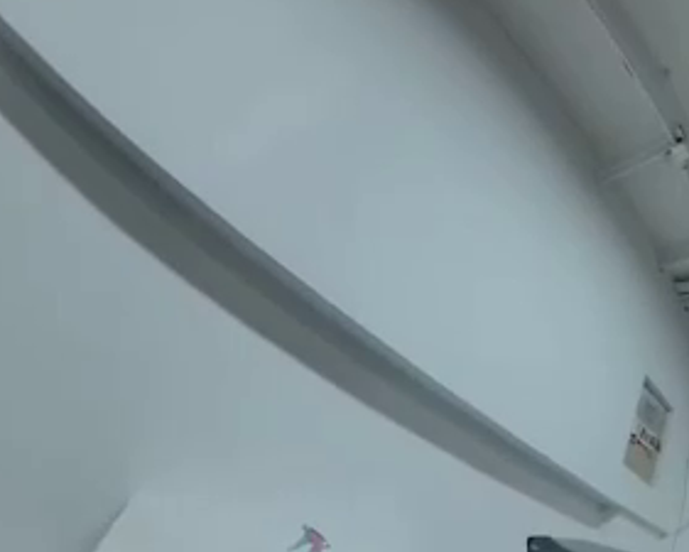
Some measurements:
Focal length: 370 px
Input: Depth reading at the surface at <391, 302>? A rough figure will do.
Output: Roughly 106 cm.
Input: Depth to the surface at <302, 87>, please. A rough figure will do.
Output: Roughly 115 cm.
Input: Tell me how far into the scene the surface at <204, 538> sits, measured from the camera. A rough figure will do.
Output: Roughly 89 cm.
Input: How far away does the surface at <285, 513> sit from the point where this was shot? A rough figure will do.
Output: Roughly 96 cm.
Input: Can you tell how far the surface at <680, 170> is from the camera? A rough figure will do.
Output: Roughly 137 cm.
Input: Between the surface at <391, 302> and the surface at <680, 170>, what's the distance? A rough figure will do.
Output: Roughly 167 cm.
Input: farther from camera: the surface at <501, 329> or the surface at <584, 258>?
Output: The surface at <584, 258>.
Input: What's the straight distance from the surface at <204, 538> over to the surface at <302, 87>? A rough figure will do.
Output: Roughly 125 cm.
